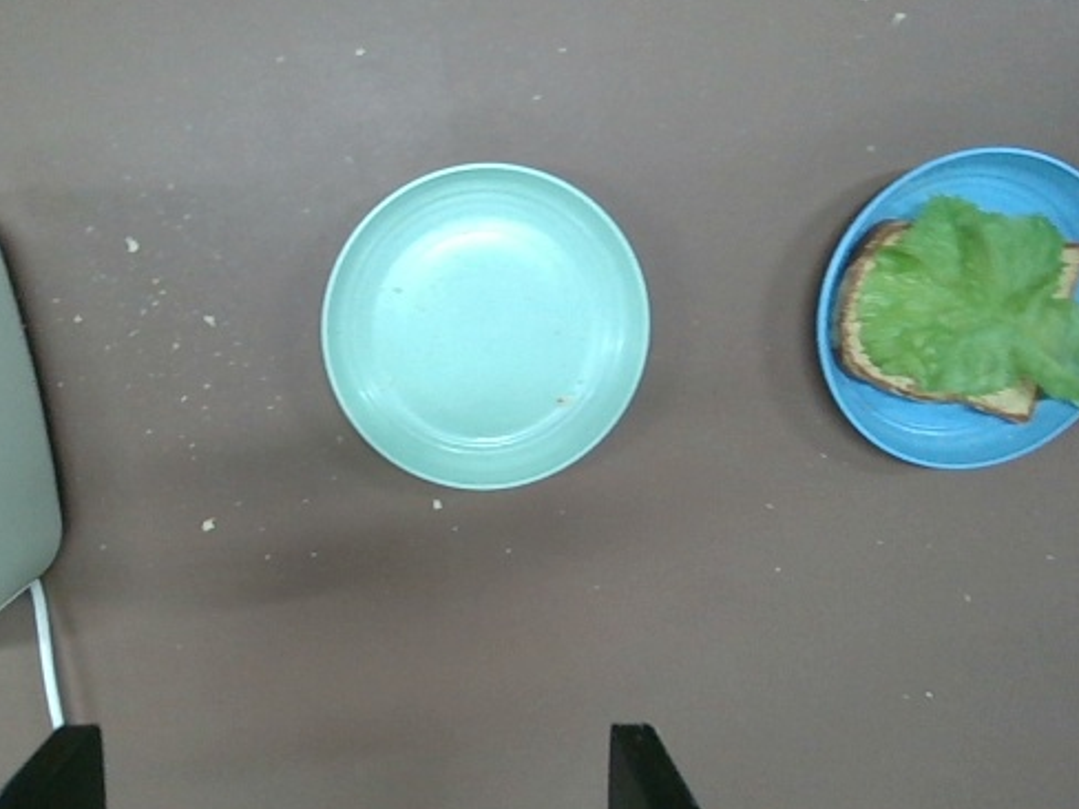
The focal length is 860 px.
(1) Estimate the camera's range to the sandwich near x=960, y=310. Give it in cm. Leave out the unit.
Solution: 51.3
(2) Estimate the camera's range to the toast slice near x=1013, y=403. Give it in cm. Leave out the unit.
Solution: 53.1
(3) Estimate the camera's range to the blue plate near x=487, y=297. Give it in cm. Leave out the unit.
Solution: 53.4
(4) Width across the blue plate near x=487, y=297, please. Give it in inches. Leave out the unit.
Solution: 7.7
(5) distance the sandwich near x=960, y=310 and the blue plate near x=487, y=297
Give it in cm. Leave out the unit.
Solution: 28.5
